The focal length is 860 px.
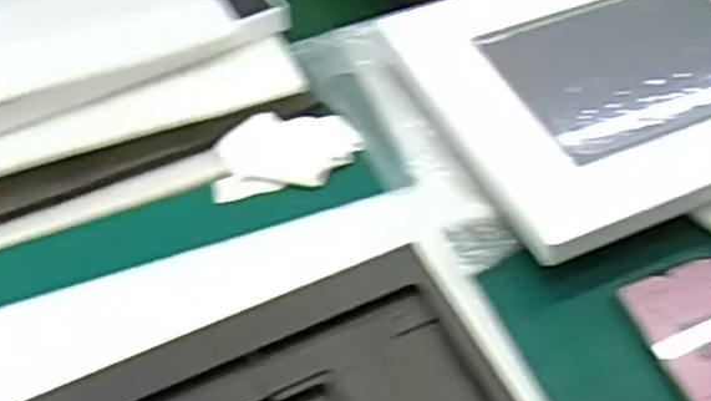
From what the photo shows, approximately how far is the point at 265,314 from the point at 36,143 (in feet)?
0.719

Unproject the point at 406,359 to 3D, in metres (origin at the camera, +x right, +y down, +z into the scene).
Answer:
(0.027, 0.085, 0.455)

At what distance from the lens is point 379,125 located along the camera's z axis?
0.619 meters

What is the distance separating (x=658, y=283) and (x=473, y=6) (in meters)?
0.264

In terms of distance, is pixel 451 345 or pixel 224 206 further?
pixel 224 206

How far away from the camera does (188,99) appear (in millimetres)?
610

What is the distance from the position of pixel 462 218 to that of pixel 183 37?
0.763 ft

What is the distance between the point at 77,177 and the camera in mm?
606

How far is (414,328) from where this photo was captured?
46.7 centimetres

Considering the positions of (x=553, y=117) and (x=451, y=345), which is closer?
(x=451, y=345)

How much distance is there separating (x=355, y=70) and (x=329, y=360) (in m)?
0.270

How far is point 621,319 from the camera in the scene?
49.3 cm

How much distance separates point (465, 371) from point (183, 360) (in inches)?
5.88

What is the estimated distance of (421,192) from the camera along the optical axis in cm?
56.6

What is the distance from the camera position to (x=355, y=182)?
1.927 ft

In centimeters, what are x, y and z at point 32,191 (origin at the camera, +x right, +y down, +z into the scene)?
(-21.1, -0.5, 60.0)

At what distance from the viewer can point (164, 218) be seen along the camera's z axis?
1.931 feet

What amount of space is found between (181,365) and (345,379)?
0.287 feet

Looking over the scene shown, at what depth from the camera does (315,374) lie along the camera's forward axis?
0.452m

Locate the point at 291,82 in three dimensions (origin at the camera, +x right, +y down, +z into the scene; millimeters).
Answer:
(-43, -81, 621)

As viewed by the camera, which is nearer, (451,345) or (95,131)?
(451,345)
